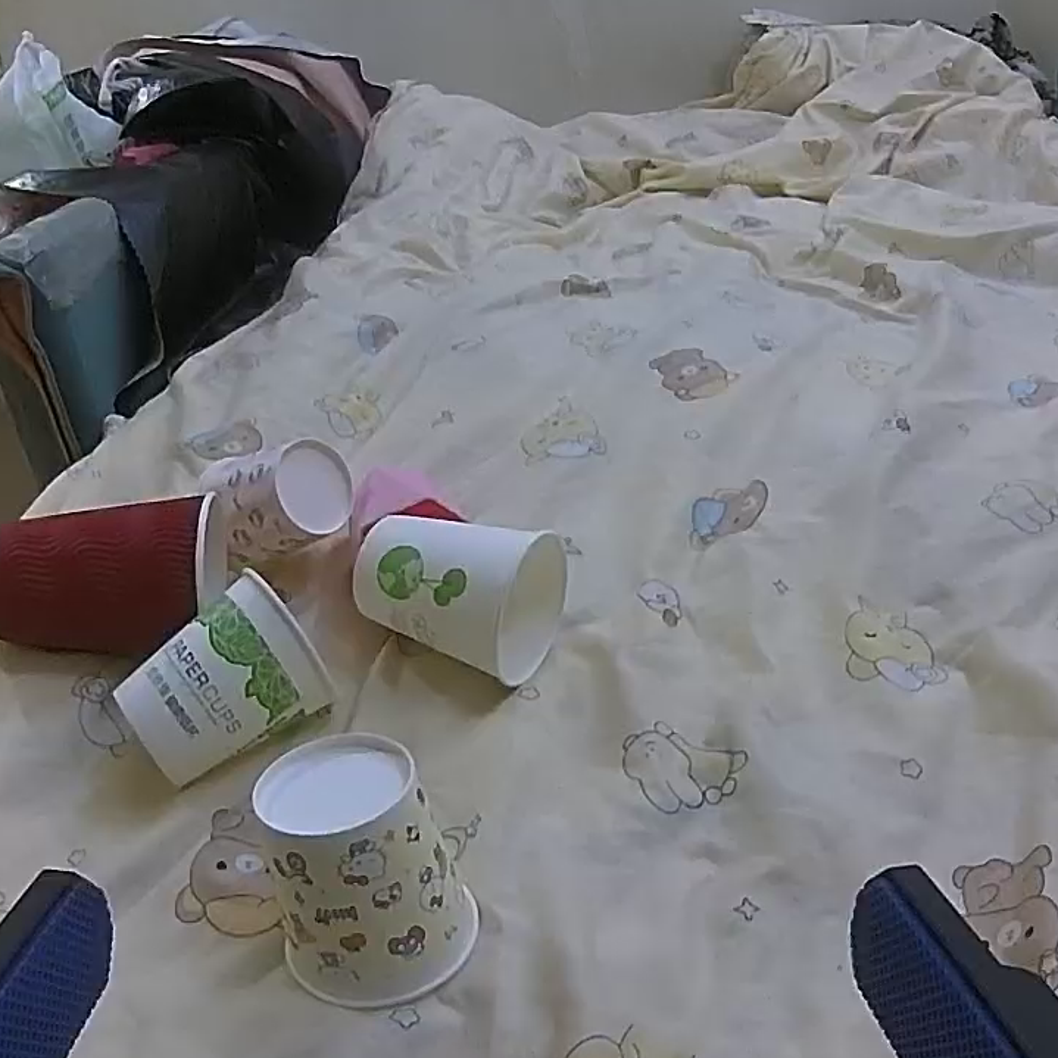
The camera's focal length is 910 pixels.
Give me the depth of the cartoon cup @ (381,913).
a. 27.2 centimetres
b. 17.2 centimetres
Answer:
a.
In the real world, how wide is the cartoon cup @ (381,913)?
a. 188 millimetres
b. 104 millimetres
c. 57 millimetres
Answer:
c.
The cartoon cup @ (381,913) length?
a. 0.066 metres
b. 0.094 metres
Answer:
b.
